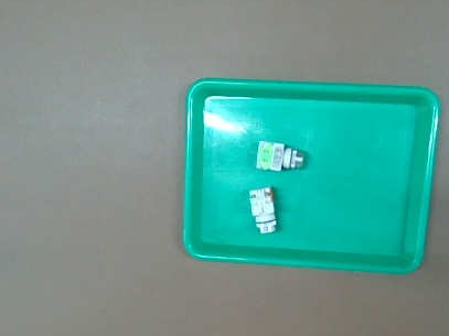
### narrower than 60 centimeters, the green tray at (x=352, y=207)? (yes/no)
yes

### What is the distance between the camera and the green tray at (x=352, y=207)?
61.1 centimeters

